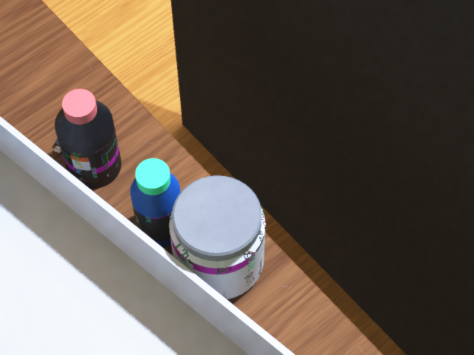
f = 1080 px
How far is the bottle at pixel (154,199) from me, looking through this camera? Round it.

Approximately 0.96 metres.

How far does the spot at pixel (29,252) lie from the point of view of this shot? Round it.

Approximately 1.03 metres.

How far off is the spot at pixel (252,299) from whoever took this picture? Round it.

Approximately 1.01 metres.

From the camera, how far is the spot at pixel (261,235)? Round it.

Approximately 0.95 metres.

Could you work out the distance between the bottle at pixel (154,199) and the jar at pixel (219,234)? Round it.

Approximately 0.07 metres.

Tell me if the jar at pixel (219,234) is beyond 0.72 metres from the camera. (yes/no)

Yes.

